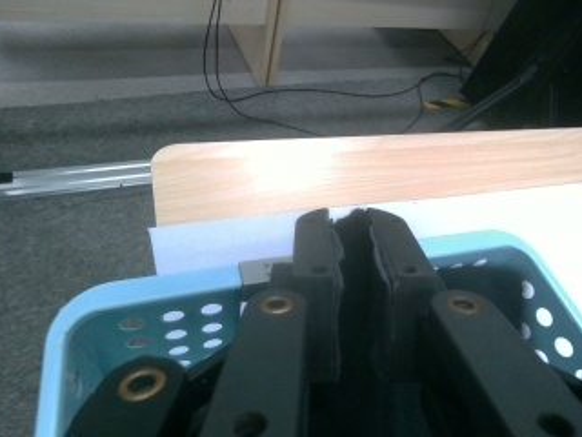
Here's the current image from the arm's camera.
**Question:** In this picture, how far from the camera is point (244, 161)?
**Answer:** 0.343 metres.

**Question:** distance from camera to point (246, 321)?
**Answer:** It's about 0.068 metres away.

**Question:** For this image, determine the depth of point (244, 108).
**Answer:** Somewhere near 1.417 metres.

